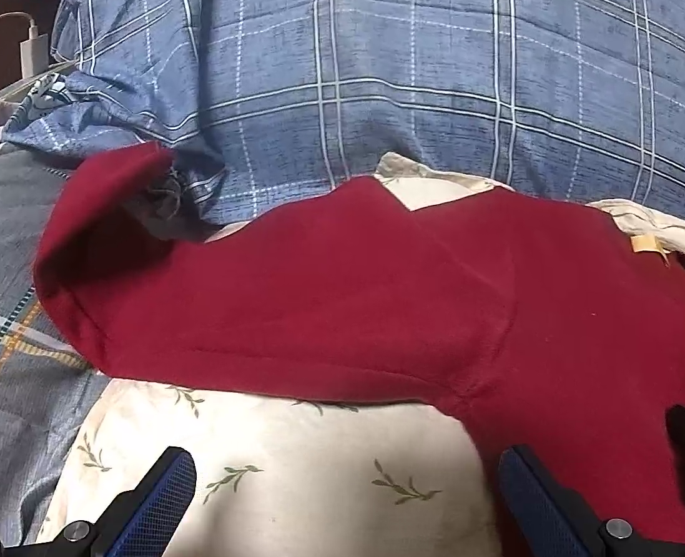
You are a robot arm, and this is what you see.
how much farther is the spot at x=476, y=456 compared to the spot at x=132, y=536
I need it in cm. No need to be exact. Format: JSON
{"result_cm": 8}
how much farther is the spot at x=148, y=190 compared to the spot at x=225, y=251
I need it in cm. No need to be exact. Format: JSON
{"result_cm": 5}
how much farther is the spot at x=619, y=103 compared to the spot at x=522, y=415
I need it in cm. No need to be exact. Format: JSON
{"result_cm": 13}
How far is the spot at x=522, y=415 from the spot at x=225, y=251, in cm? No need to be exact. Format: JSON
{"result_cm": 20}
